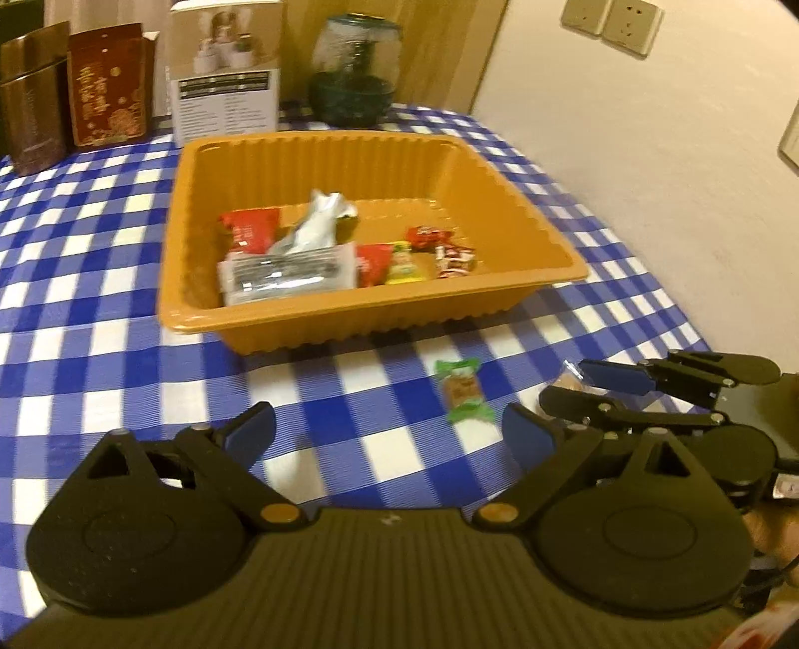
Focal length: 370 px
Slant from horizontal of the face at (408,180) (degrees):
74 deg
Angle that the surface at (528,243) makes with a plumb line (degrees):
14 deg
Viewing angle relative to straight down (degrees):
42 deg
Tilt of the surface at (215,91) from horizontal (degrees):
89 deg
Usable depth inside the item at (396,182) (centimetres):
6 centimeters
